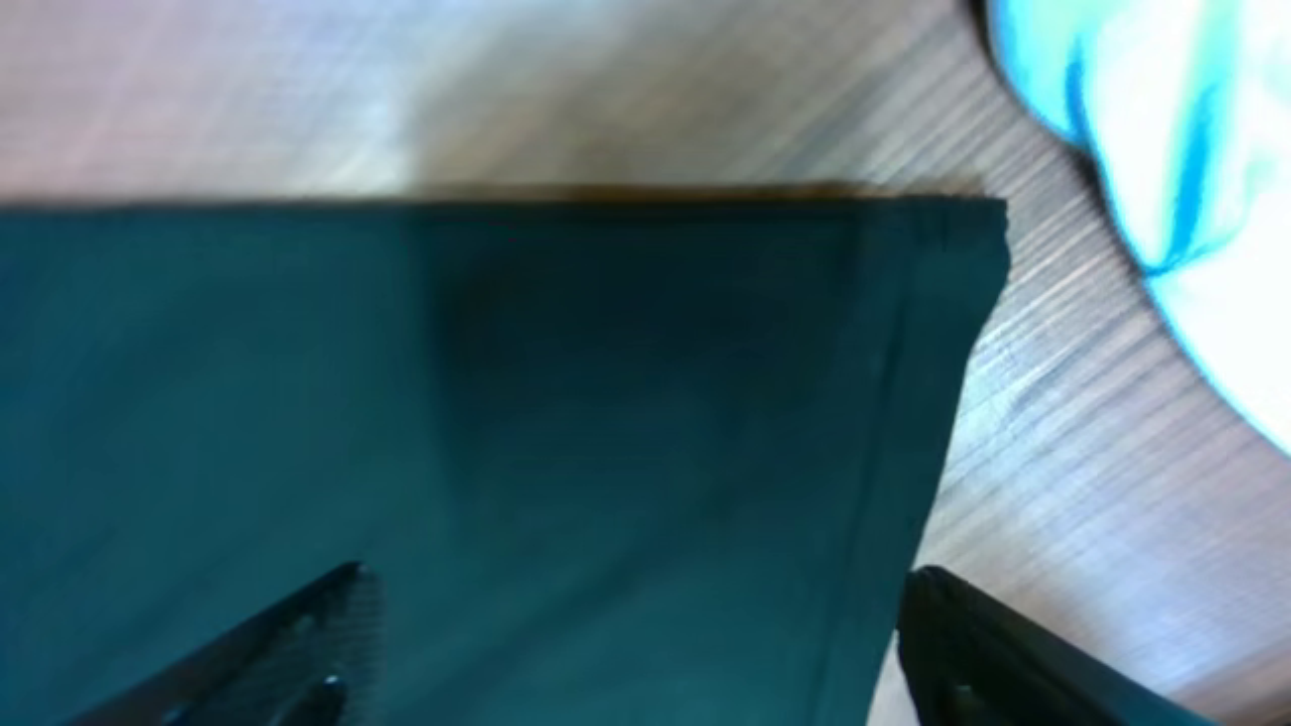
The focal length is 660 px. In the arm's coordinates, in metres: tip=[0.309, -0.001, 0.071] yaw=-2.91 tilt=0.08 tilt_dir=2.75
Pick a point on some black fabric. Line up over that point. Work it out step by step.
Black fabric: pixel (585, 410)
Where the gripper would land: (621, 355)
Gap right in the picture: about -0.010 m
Gap up in the picture: about -0.015 m
Picture right, in the arm's axes = (cos(yaw), sin(yaw)) = (cos(-2.91), sin(-2.91)) = (-0.973, -0.230)
Picture up, in the arm's axes = (-sin(yaw), cos(yaw)) = (0.230, -0.973)
Move = gap right * picture right + gap up * picture up = -0.010 * (-0.973, -0.230) + (-0.015) * (0.230, -0.973) = (0.006, 0.017) m
New position = tip + move = (0.309, -0.001) + (0.006, 0.017) = (0.315, 0.016) m
Distance to move = sqrt(0.006^2 + 0.017^2) = 0.018 m
Lined up to begin with (within 0.02 m)? 0.018 < 0.02, so yes
